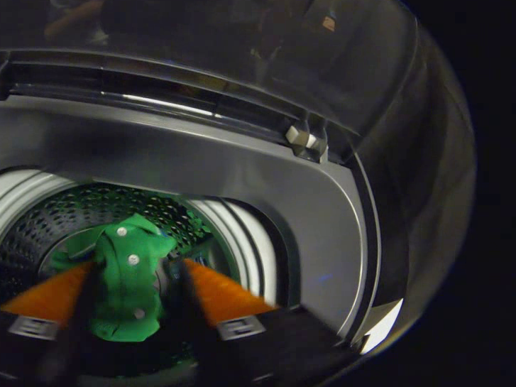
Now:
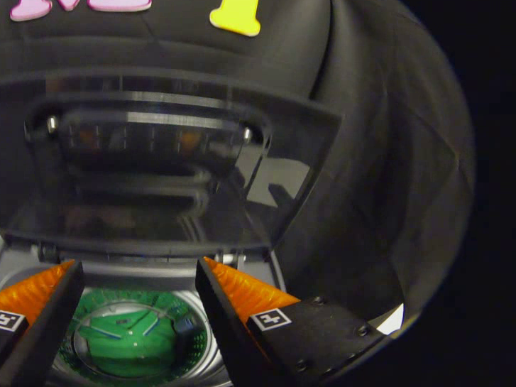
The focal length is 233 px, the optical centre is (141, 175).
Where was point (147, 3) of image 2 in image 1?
out of view
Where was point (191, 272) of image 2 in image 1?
[247, 135]
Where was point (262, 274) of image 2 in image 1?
[333, 178]
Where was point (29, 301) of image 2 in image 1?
on the gripper
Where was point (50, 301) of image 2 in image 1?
on the gripper
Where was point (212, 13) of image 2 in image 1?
out of view
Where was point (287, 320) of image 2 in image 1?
on the gripper
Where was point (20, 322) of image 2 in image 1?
on the gripper
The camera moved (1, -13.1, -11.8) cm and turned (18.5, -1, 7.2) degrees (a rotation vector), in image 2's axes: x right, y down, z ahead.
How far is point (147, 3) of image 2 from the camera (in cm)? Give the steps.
Match in image 1: out of view, so can't triangulate
Depth ~ 40.5 cm
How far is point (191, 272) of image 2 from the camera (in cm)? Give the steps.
Match in image 1: (247, 135)
Lens distortion: too large to triangulate
Depth ~ 26.2 cm
